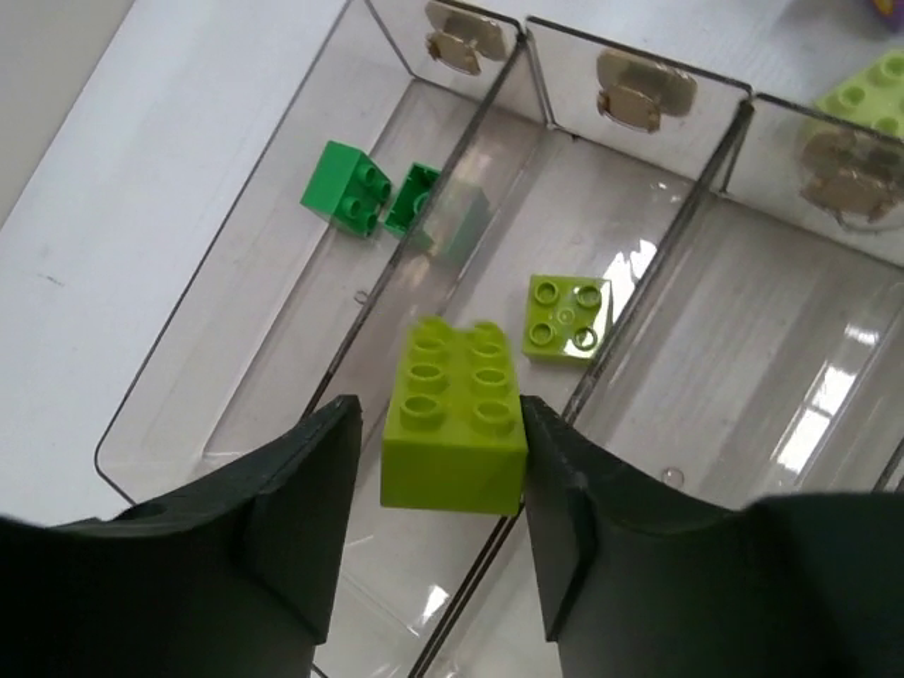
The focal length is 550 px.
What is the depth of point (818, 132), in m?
0.157
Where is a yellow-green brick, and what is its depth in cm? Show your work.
Location: (454, 434)
Edge pixels: (389, 411), (521, 420)
Size in the image = sqrt((521 - 389)**2 + (420 - 411)**2) = 132 px
Real size ~ 3.1 cm
Distance = focal length * real size / size in the image = 550 * 3.1 / 132 = 12.9 cm
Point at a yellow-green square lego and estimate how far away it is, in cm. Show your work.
Location: (569, 310)
Edge pixels: (564, 362), (572, 277)
Size in the image = sqrt((572 - 564)**2 + (362 - 277)**2) = 85 px
Real size ~ 3.2 cm
Distance = focal length * real size / size in the image = 550 * 3.2 / 85 = 20.7 cm
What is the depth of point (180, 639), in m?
0.061
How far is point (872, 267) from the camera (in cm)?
20.0
